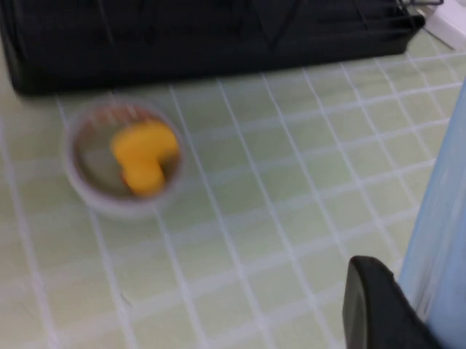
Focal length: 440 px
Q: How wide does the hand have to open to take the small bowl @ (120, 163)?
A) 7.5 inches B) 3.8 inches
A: B
